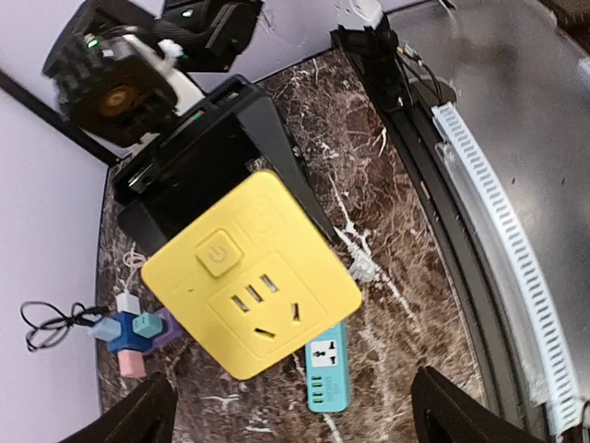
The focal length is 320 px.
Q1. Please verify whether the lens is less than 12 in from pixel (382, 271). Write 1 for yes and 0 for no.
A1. 0

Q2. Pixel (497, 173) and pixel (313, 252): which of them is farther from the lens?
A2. pixel (497, 173)

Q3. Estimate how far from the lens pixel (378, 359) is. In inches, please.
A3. 14.9 in

